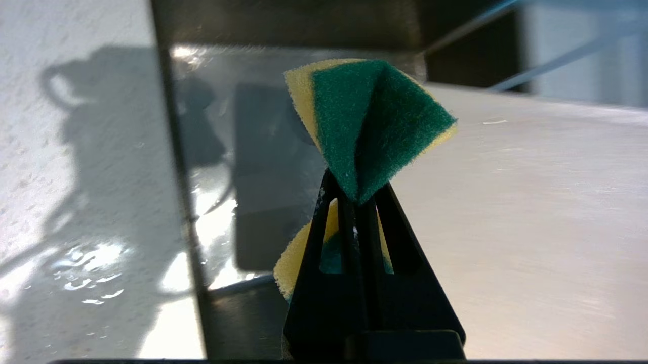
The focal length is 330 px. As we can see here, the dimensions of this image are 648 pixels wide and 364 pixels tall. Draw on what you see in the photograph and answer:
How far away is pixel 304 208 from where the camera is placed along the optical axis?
589mm

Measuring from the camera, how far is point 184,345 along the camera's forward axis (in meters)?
0.29

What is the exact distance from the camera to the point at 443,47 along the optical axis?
0.62 metres

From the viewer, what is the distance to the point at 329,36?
560 mm

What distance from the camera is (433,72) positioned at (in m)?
0.65

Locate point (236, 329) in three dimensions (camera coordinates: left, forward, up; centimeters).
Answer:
(11.2, 41.7, -18.1)

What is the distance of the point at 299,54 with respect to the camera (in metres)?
0.59

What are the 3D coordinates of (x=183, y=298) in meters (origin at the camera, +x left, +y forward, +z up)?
(0.126, 0.292, -0.099)

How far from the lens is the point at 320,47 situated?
0.59 meters

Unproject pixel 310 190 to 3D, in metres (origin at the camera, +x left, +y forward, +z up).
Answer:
(0.026, 0.599, -0.007)

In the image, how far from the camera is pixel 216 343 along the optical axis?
0.39 meters

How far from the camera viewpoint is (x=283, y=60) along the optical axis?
58.1cm
